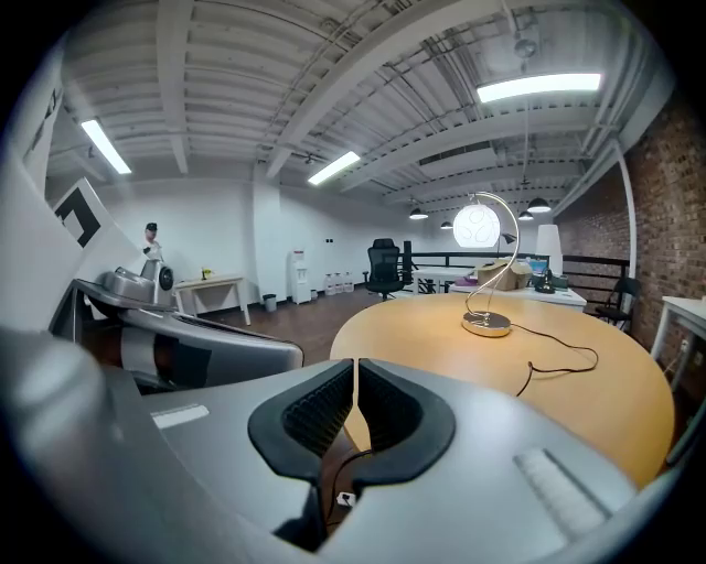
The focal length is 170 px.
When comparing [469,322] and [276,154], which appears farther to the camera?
[276,154]

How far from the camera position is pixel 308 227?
147.09 inches

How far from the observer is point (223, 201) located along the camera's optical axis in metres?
2.500

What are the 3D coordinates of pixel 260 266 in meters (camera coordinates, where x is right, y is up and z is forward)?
(-1.852, 0.232, 3.006)

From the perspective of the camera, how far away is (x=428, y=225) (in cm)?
590.3

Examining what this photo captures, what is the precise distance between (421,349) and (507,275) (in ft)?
2.564

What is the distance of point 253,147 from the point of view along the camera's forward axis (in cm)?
219.6

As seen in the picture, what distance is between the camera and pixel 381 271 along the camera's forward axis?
2.659 metres

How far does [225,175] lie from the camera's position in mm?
2419

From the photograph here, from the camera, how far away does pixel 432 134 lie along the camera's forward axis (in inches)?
82.61

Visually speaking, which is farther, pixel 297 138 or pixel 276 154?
pixel 276 154

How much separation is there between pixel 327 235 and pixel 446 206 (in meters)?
4.149

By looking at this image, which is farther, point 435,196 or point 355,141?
point 435,196

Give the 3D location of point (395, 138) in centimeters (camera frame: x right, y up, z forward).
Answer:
(69.0, 240.4, 232.0)

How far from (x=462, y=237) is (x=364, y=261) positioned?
14.916 feet

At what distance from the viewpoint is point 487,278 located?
0.852m

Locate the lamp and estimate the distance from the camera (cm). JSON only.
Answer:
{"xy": [478, 226], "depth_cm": 35.8}

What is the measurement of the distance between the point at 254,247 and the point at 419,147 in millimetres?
3540
